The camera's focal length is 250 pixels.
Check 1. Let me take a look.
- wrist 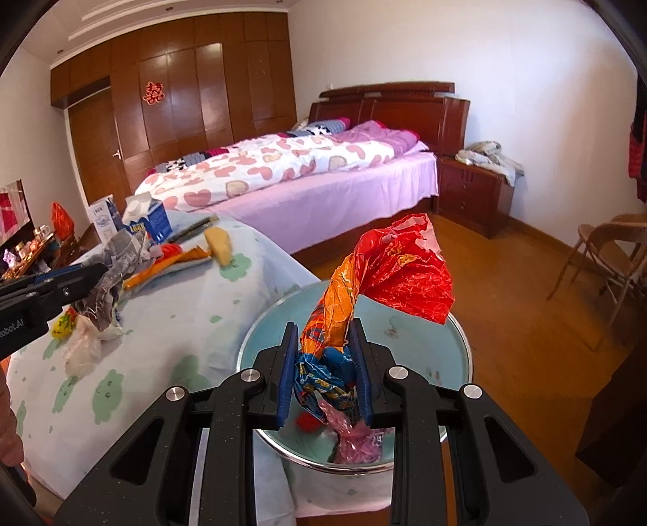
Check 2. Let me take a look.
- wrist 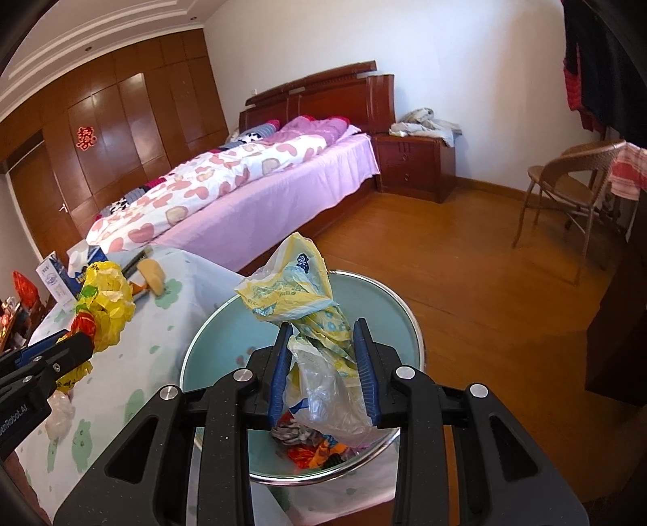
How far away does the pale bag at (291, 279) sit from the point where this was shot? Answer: Maybe 12.8 cm.
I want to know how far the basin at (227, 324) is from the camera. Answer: I'd estimate 26.0 cm.
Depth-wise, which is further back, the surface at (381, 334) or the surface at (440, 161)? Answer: Looks like the surface at (440, 161).
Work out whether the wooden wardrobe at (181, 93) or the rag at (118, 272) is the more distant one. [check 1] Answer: The wooden wardrobe lies farther out.
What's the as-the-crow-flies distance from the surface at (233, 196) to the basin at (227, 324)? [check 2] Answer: They're about 97.7 cm apart.
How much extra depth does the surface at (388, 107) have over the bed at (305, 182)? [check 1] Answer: Something like 69.4 cm.
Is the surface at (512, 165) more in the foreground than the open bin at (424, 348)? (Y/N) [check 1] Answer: N
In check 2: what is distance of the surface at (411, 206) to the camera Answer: 161.5 cm, roughly.
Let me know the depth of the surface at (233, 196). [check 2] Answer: It's 110.1 cm away.
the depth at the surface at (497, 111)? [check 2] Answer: It's 115.9 cm away.
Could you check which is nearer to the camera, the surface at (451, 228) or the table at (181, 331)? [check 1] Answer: That's the table at (181, 331).
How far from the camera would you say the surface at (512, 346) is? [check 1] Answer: It's roughly 77.3 cm from the lens.
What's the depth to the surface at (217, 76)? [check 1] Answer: I'd estimate 245.0 cm.
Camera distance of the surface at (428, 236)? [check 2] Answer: About 130.4 cm from the camera.
